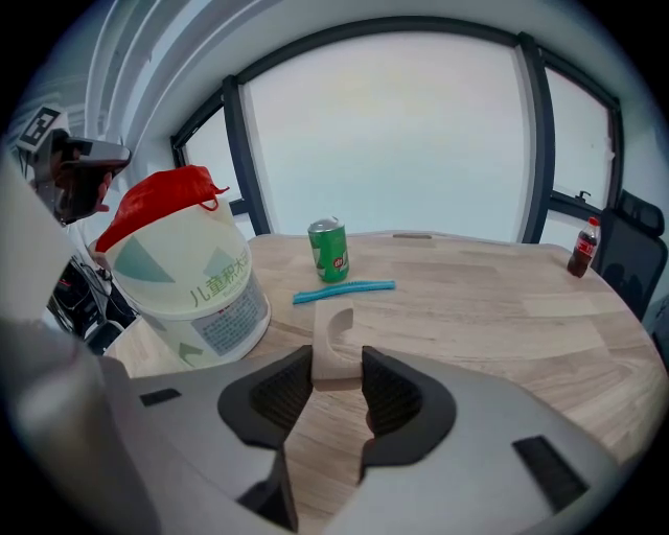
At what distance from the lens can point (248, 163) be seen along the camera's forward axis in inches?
31.86

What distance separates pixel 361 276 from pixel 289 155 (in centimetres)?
87.9

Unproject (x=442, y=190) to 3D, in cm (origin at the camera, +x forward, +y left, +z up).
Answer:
(63.5, -51.8, 38.3)

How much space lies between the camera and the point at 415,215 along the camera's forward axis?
0.746 metres

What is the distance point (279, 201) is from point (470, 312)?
1.090m

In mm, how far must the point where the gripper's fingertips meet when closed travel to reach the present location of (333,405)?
85

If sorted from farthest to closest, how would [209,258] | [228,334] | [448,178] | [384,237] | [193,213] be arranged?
[448,178] > [384,237] > [228,334] > [209,258] > [193,213]

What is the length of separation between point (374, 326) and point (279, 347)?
5.26 inches

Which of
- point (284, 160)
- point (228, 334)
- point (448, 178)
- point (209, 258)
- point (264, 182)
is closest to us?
point (209, 258)

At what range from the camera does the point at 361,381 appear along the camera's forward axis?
0.093 meters

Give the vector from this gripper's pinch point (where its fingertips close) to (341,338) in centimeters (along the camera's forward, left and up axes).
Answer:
(9.3, -1.4, -3.8)

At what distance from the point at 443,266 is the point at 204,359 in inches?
17.39

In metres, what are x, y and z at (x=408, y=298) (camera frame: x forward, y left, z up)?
(0.243, -0.118, -0.047)

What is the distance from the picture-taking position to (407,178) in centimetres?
66.4

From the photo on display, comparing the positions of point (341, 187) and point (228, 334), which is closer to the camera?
point (228, 334)

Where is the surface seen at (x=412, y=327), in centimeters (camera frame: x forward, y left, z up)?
(19.5, -10.3, -7.9)

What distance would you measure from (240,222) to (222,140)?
63.1 cm

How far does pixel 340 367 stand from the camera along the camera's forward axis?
93 millimetres

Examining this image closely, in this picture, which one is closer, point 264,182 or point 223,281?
point 223,281

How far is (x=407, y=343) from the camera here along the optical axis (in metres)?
0.176

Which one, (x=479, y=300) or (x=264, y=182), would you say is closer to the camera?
(x=479, y=300)

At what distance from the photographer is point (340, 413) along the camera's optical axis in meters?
0.121

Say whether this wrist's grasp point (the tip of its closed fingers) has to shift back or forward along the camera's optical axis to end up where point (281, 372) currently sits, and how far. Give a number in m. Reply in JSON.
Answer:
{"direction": "back", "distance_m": 0.039}

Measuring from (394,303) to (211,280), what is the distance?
24.7cm

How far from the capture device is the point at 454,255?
13.13 inches

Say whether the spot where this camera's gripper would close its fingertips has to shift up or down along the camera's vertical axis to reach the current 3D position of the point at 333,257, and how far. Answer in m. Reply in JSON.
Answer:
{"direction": "up", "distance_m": 0.074}

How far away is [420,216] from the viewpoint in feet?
2.423
